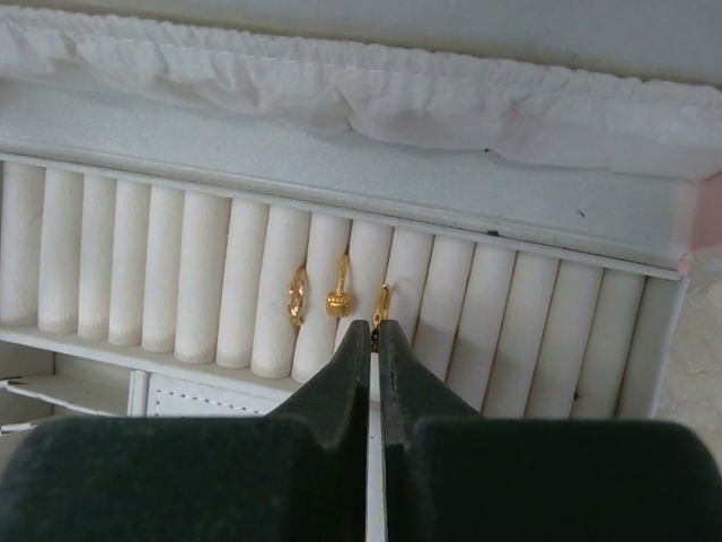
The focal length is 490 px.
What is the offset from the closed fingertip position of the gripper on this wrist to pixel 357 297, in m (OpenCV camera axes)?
(-0.005, -0.009, 0.010)

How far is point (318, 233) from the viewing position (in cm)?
16.0

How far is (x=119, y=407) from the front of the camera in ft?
0.57

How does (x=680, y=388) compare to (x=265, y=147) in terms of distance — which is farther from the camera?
(x=680, y=388)

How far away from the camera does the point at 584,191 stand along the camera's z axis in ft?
0.43

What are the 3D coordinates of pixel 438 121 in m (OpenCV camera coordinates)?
(0.017, -0.032, 0.105)

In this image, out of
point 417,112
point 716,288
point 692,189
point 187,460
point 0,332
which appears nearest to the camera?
point 187,460

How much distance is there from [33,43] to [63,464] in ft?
0.38

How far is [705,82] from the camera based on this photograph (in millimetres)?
81

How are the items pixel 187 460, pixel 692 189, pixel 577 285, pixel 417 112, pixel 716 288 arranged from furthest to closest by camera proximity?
1. pixel 716 288
2. pixel 577 285
3. pixel 692 189
4. pixel 417 112
5. pixel 187 460

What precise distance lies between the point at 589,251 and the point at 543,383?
4.6 centimetres

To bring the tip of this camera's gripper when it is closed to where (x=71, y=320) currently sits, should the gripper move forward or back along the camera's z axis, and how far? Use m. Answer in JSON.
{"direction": "forward", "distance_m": 0.030}

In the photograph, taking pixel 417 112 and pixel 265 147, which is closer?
pixel 417 112

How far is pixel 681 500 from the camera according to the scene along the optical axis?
2.9 cm

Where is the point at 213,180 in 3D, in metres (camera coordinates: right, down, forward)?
(-0.045, -0.028, 0.153)

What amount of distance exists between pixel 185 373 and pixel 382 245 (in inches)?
3.07

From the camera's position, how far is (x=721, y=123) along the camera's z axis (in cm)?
8.8

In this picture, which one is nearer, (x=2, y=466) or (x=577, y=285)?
(x=577, y=285)

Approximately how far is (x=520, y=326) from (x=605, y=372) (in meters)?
0.03

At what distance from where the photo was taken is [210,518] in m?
0.03

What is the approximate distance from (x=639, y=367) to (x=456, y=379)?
54 millimetres

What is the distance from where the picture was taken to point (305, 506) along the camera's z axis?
0.04 meters

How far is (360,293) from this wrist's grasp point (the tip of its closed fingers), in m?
0.01

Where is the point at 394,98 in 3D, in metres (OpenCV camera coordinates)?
(0.007, -0.035, 0.099)

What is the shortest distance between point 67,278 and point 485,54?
16.0 cm

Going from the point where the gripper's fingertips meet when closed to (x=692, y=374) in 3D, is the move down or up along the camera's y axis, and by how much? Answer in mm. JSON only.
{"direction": "down", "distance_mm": 28}

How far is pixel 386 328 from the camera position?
13.2cm
